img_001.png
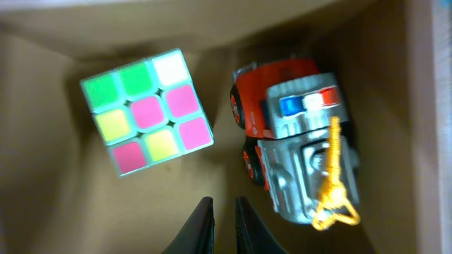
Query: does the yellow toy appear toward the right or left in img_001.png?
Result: right
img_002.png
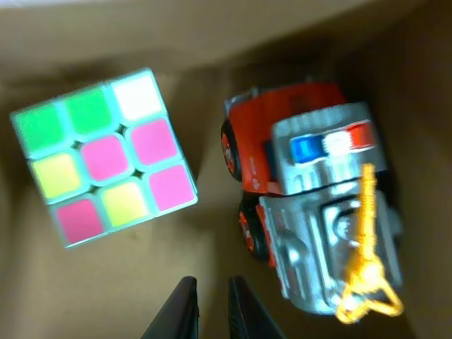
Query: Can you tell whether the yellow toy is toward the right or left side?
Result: right
